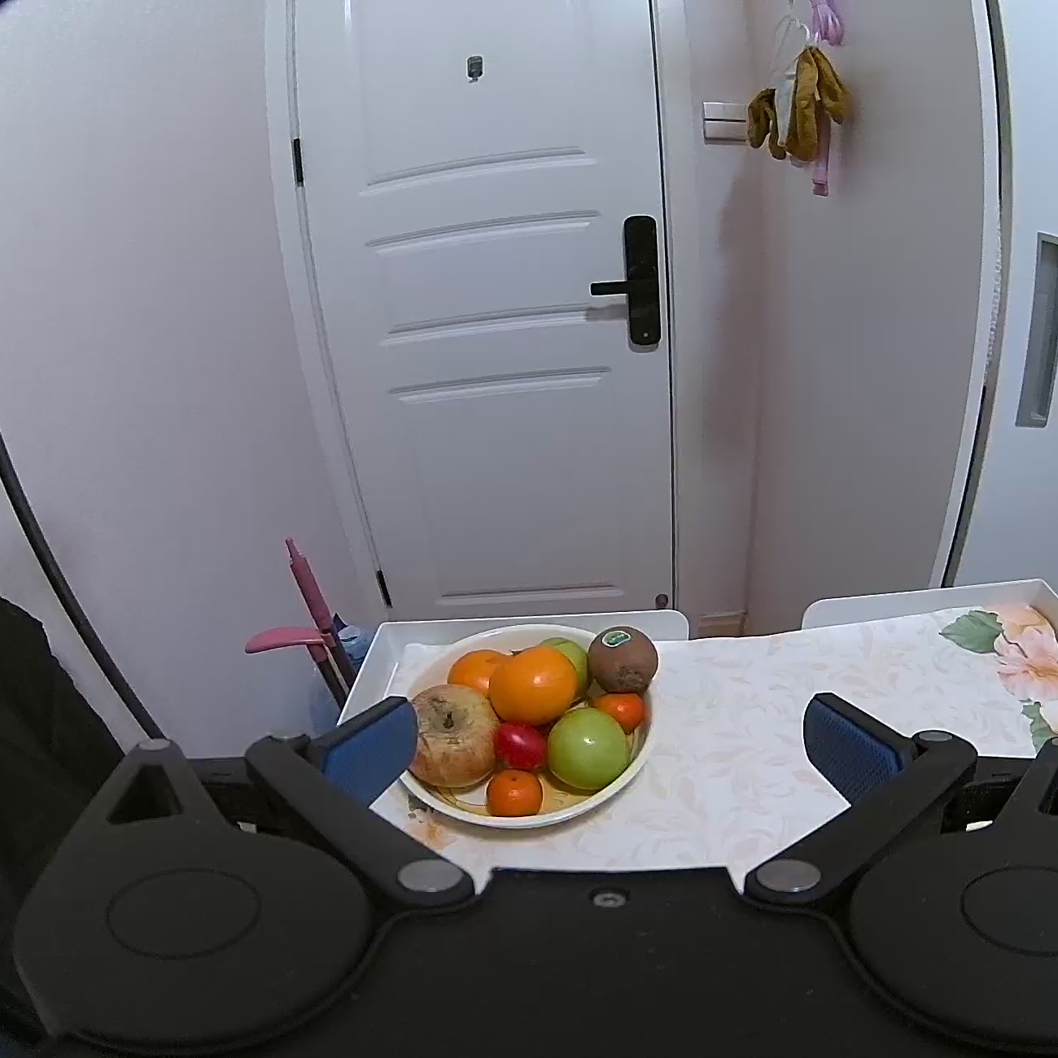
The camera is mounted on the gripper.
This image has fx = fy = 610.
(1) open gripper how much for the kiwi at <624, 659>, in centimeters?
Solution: 4.9
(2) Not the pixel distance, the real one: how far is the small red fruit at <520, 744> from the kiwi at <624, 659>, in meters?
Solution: 0.095
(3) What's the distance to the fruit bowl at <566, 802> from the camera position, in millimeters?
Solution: 388
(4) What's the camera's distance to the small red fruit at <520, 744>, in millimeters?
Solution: 372
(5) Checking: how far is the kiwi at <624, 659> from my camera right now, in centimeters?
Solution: 42.0
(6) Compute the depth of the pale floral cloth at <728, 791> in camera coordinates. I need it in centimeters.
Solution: 39.6
